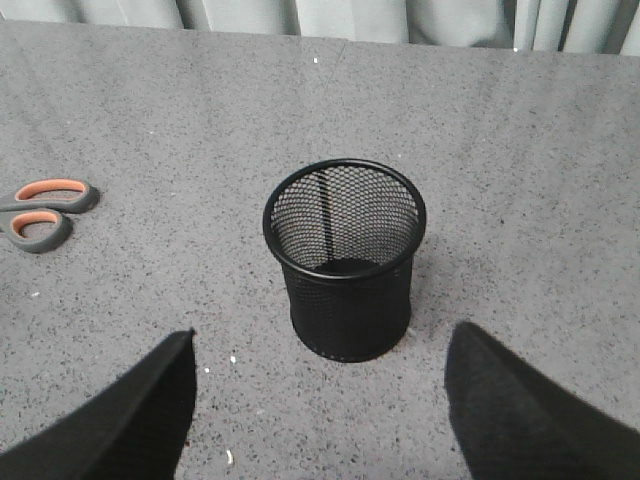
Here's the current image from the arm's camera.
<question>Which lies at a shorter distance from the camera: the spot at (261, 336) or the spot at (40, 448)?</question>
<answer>the spot at (40, 448)</answer>
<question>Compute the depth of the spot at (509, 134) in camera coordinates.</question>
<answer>443 mm</answer>
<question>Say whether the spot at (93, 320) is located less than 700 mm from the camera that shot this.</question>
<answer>yes</answer>
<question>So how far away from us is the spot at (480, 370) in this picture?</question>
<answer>94 mm</answer>
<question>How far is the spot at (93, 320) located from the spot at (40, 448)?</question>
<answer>303 mm</answer>
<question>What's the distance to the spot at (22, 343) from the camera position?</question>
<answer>336 mm</answer>
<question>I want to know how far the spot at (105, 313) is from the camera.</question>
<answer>348 mm</answer>
